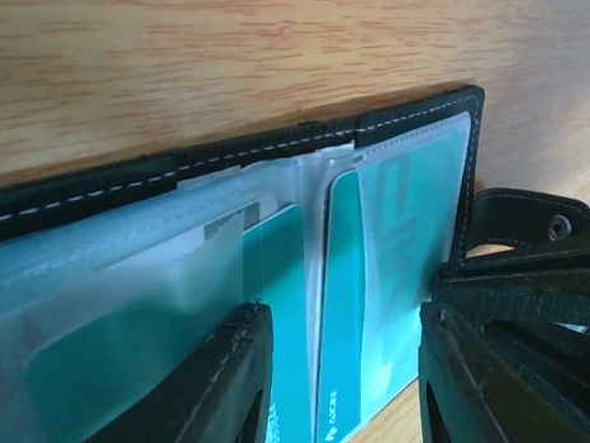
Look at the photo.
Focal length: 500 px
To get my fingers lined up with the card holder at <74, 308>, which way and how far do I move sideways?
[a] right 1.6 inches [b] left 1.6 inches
[b]
